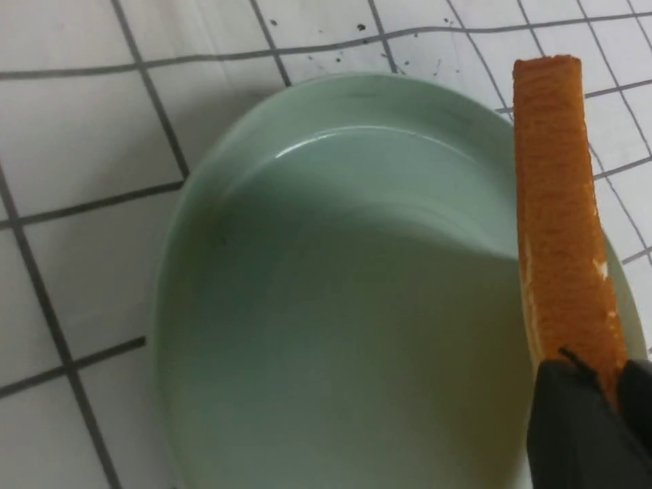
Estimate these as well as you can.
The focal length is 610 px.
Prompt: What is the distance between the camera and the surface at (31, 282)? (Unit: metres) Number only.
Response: 0.157

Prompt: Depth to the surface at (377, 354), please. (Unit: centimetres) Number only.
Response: 19.9

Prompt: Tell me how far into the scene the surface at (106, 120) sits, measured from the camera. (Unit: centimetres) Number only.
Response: 18.2

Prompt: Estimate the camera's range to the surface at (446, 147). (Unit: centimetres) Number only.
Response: 23.6

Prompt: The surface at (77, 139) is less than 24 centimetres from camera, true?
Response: Yes.

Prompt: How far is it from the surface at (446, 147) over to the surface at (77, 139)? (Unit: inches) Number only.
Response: 5.2

